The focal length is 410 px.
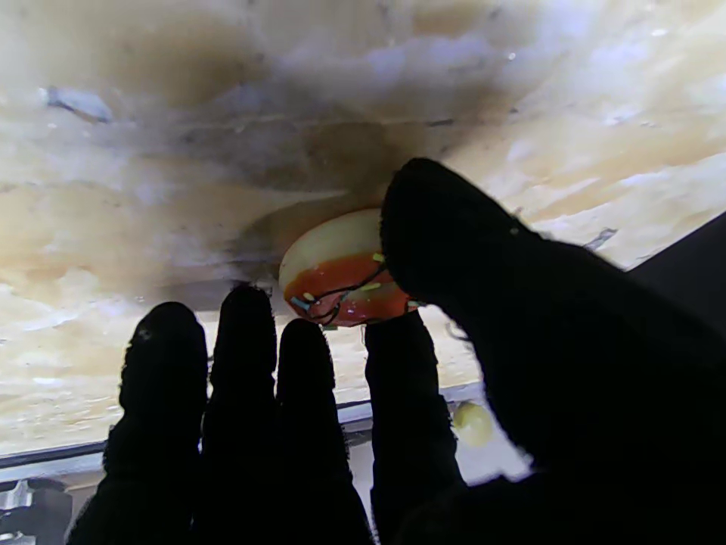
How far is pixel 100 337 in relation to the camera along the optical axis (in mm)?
149

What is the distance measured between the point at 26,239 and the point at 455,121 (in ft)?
0.33

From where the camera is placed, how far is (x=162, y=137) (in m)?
0.07

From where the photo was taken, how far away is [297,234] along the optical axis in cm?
10.3

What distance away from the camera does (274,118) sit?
7.5 centimetres

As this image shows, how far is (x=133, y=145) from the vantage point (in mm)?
73

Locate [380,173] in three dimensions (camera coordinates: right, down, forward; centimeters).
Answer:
(0.4, -2.3, 9.6)

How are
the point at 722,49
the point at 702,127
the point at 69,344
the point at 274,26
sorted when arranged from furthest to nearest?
the point at 69,344, the point at 702,127, the point at 722,49, the point at 274,26

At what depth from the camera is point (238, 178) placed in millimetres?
87

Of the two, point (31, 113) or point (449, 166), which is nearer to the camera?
point (31, 113)

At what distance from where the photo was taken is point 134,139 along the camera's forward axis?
0.236 feet

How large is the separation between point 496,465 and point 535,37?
0.44 metres

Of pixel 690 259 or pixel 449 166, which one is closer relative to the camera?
pixel 449 166

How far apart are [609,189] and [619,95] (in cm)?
4.2

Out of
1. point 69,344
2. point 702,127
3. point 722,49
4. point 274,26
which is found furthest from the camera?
point 69,344

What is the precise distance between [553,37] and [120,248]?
10.4 cm

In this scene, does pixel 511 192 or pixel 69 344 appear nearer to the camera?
pixel 511 192

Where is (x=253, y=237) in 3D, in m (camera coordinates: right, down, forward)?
(-0.029, -0.009, 0.108)

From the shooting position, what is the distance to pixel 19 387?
18.2 centimetres

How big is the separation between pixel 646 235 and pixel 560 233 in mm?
43

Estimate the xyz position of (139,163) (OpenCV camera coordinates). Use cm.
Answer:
(-4.3, -2.1, 7.7)

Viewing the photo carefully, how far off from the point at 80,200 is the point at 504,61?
8.8 cm

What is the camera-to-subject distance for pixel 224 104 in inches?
2.75
